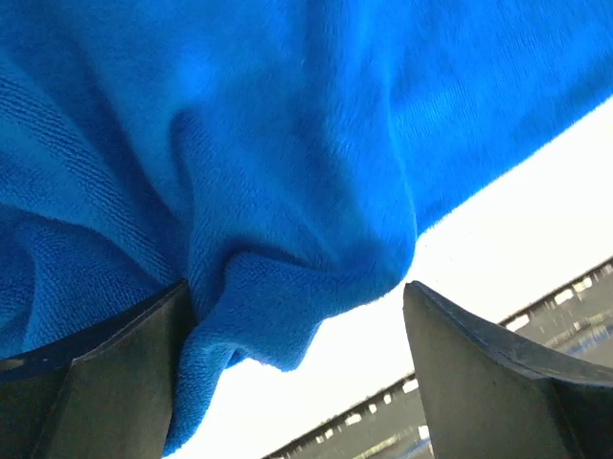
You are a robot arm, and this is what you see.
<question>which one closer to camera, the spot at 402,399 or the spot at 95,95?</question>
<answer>spot at 95,95</answer>
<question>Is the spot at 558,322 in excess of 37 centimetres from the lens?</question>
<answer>No.</answer>
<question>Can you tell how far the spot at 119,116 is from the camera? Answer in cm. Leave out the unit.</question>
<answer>11.8</answer>
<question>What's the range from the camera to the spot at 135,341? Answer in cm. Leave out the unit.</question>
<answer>9.6</answer>
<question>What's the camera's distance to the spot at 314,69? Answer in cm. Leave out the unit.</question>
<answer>12.4</answer>
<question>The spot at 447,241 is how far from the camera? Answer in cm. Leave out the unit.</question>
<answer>19.6</answer>
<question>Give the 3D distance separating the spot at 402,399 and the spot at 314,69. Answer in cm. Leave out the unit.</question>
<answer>19.6</answer>
